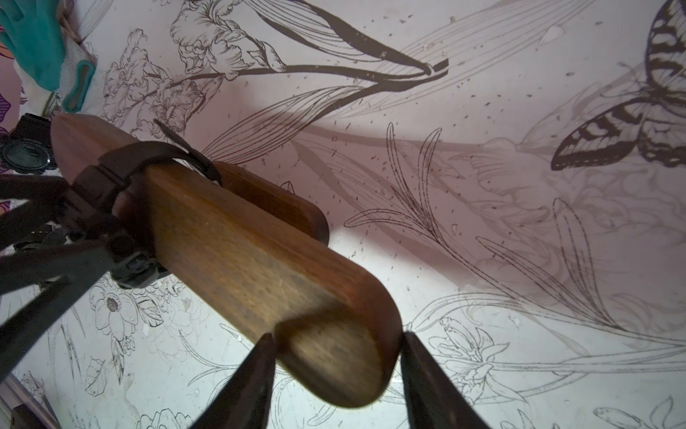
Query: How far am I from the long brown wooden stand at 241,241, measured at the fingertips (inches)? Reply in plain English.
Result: Measured from the fingertips, the long brown wooden stand at 241,241 is 2.2 inches away.
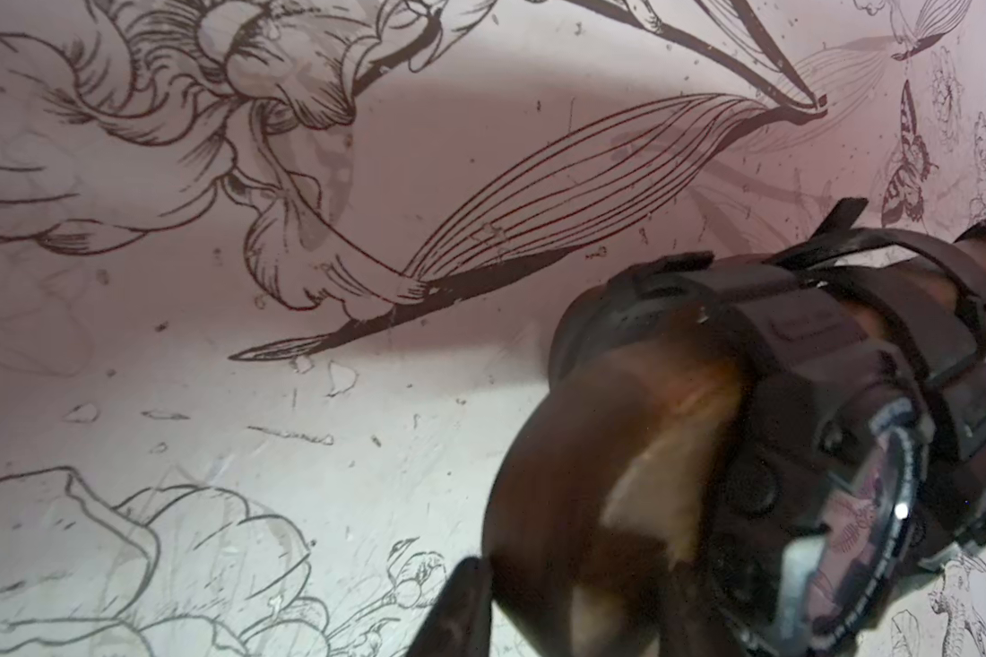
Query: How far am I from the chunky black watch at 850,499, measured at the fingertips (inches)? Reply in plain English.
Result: Measured from the fingertips, the chunky black watch at 850,499 is 1.7 inches away.
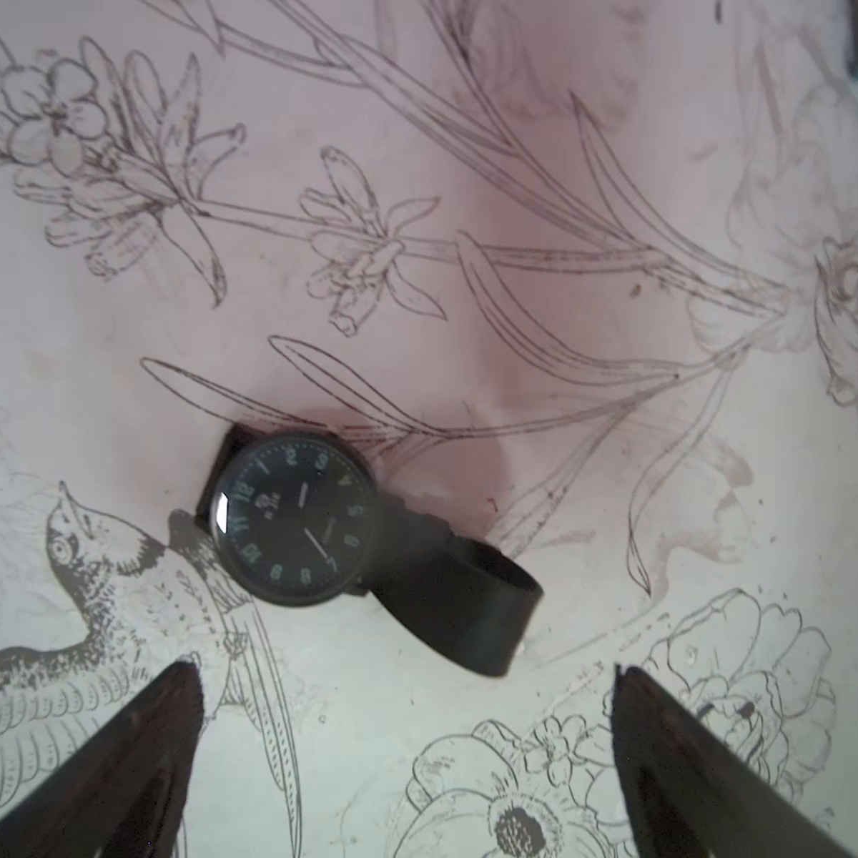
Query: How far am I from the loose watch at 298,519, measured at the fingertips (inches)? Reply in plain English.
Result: Measured from the fingertips, the loose watch at 298,519 is 1.6 inches away.
